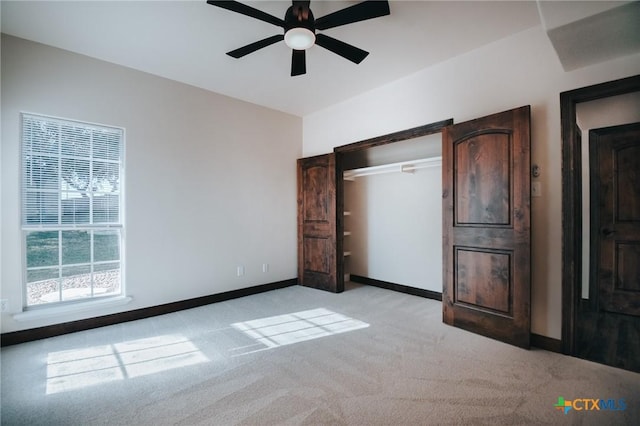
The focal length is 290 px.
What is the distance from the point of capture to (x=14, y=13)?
2461mm

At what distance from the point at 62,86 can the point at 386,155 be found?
418 centimetres

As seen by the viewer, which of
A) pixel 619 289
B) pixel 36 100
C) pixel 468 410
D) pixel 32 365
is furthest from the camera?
pixel 619 289

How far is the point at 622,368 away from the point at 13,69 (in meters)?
5.85

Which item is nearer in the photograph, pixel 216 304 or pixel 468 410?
pixel 468 410

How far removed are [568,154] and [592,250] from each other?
215 cm

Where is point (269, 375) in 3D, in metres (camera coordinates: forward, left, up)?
(2.20, 0.38, -1.23)

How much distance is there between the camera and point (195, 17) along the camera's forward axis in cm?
252

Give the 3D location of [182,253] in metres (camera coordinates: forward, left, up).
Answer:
(3.77, 1.78, -0.52)

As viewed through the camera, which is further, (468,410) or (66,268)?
(66,268)

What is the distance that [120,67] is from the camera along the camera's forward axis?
10.9 feet

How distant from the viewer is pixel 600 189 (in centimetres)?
369

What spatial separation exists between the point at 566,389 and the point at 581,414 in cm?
26

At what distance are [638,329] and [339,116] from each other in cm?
430

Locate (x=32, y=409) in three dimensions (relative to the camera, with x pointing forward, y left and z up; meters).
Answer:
(1.83, 1.80, -1.23)

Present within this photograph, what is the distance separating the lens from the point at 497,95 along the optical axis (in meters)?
2.91

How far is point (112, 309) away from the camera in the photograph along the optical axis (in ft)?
10.7

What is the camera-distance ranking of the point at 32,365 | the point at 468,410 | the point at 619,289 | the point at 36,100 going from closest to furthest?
1. the point at 468,410
2. the point at 32,365
3. the point at 36,100
4. the point at 619,289

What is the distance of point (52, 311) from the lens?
291 centimetres

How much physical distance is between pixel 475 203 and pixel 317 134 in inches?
113

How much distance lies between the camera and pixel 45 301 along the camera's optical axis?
296cm

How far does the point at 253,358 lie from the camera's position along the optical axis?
246 cm

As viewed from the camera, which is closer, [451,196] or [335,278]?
[451,196]
